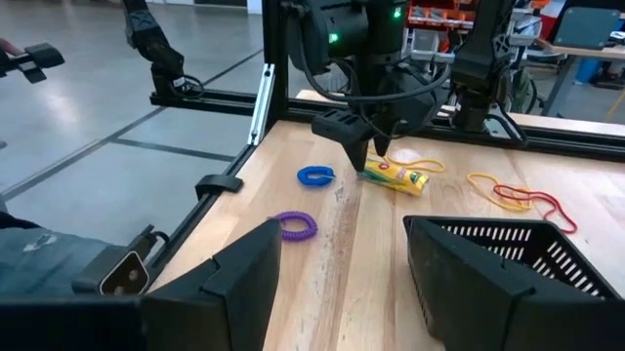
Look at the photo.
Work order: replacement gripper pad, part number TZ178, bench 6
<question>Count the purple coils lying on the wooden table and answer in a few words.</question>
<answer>One purple coil</answer>
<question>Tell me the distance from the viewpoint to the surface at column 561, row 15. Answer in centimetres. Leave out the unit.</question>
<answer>165.3</answer>
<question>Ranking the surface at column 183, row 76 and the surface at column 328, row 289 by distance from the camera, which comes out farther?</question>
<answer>surface at column 183, row 76</answer>
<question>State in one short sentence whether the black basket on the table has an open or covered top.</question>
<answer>The black basket has an open top.</answer>
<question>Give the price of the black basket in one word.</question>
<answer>Unknown</answer>
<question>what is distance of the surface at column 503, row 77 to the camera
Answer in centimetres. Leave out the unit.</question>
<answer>50.2</answer>
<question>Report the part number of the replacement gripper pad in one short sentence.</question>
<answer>The part number of the replacement gripper pad is TZ178.</answer>
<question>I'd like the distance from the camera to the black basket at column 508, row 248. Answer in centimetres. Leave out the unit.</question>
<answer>32.7</answer>
